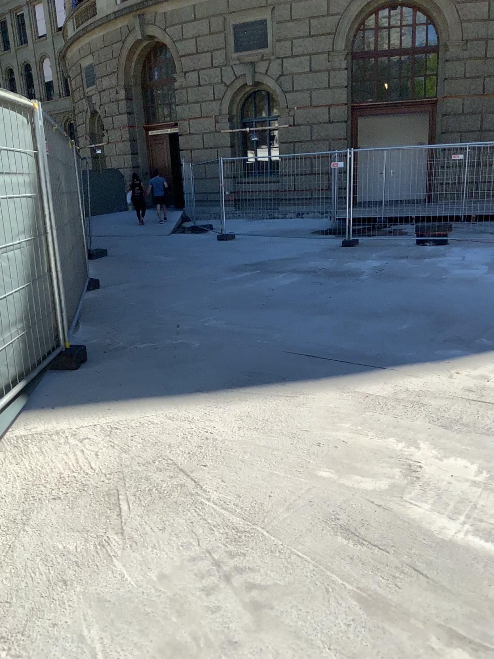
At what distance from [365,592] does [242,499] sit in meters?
0.74

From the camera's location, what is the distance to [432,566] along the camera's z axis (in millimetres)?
2045

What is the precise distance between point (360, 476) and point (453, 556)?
0.64 meters

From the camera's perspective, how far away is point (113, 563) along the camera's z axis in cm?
211

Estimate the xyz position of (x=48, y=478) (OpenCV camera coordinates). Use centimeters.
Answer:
(-99, 75, 271)

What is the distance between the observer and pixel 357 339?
15.5 ft

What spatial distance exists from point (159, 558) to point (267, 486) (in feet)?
2.18

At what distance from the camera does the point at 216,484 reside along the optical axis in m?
2.64

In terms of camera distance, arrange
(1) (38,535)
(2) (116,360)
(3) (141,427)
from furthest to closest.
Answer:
(2) (116,360), (3) (141,427), (1) (38,535)

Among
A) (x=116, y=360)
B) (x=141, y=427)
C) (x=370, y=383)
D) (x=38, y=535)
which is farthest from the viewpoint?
(x=116, y=360)

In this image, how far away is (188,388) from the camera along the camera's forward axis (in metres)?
3.83

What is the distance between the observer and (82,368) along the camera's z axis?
4301 millimetres

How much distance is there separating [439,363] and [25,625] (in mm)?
3293

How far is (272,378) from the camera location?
13.1ft

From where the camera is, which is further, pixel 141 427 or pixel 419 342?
pixel 419 342

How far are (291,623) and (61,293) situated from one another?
11.2ft

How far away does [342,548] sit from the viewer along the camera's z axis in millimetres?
2160

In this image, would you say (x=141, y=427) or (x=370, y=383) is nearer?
(x=141, y=427)

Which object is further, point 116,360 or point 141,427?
point 116,360

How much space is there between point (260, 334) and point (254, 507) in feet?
8.59

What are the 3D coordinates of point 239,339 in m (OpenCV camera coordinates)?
(-0.08, 0.11, 4.85)

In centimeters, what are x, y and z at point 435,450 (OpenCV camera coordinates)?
(98, 64, 287)

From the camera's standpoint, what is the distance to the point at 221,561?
2105mm
